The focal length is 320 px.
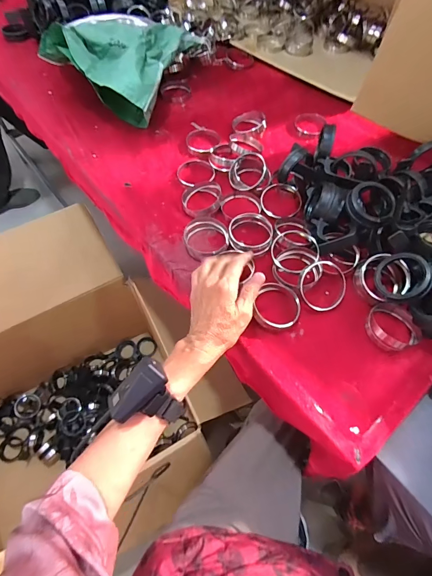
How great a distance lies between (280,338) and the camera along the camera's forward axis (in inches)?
17.87

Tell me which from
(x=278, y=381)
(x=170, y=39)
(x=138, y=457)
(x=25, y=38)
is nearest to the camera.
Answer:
(x=138, y=457)

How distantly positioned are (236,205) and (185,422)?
71.7 centimetres

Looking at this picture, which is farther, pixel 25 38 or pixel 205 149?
pixel 25 38

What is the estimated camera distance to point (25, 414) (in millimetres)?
1045

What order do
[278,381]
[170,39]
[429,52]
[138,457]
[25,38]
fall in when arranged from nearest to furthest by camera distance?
1. [138,457]
2. [278,381]
3. [429,52]
4. [170,39]
5. [25,38]

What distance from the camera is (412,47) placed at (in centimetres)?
54.7

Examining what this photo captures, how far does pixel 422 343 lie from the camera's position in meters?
0.45

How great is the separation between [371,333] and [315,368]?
0.09m

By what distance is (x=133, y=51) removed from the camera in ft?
2.08

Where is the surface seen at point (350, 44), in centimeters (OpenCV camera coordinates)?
(35.9, -65.0, 86.2)

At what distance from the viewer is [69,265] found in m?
0.88

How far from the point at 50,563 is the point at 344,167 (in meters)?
0.65

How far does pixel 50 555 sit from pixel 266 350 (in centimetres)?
30.5

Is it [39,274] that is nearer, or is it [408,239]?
[408,239]

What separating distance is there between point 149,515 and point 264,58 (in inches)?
45.97

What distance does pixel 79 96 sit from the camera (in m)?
0.75

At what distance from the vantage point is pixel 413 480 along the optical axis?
393mm

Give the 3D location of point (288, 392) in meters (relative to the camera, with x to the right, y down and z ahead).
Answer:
(0.096, 0.137, 0.426)

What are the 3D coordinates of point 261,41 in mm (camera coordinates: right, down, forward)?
(119, -655, 857)

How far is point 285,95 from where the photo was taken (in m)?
0.76

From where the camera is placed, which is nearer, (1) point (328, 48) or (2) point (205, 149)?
(2) point (205, 149)

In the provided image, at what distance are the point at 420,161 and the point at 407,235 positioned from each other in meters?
0.24
